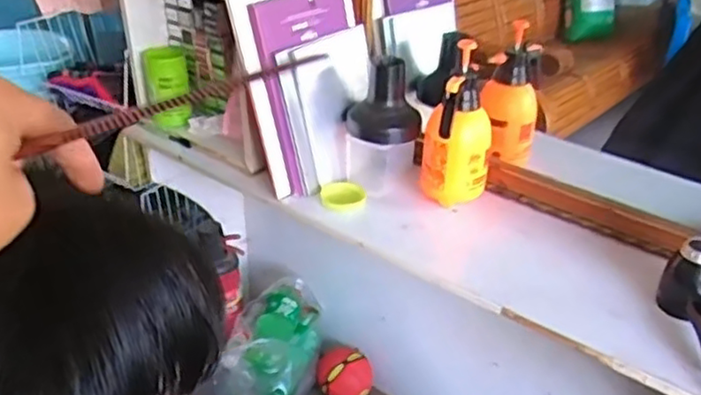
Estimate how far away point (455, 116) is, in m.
1.23
